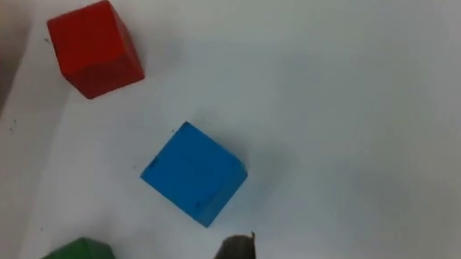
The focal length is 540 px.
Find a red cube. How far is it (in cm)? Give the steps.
Position in the image: (98, 58)
Edges: (78, 10), (109, 90)
Apparent span = sqrt((109 - 78)**2 + (90 - 10)**2) = 86 px
Real span ~ 6.6 cm
Depth = focal length * real span / apparent span = 540 * 6.6 / 86 = 41.4 cm
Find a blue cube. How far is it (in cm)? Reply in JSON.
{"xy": [194, 173], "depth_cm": 36.9}
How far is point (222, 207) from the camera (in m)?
0.405
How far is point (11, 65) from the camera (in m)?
0.458
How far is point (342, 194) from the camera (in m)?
0.409
